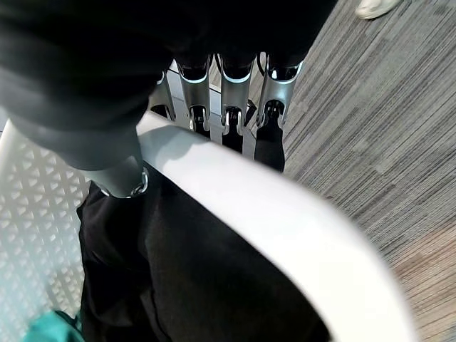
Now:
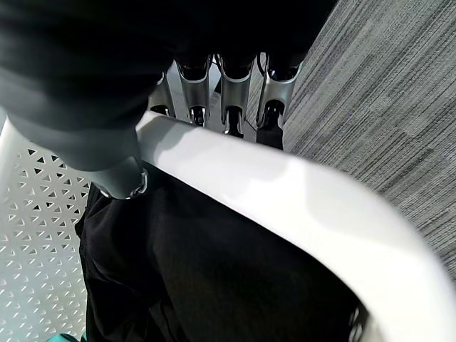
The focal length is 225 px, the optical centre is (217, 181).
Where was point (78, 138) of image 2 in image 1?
on the gripper
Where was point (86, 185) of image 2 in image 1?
hidden
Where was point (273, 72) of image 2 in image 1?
on the gripper
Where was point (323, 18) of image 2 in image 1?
on the gripper
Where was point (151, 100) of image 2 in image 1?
on the gripper
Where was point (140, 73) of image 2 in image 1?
on the gripper
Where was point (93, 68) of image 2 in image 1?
on the gripper
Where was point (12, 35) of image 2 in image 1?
on the gripper
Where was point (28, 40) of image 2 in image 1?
on the gripper
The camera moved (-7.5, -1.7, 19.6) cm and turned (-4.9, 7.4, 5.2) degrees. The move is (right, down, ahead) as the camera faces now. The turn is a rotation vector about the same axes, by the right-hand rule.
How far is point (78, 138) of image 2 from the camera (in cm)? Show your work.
In image 1: it moves with the camera, so can't triangulate
Depth by eye ≈ 5.8 cm
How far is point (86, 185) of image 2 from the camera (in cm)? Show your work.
In image 1: hidden, so can't triangulate
Depth by eye ≈ 21.9 cm
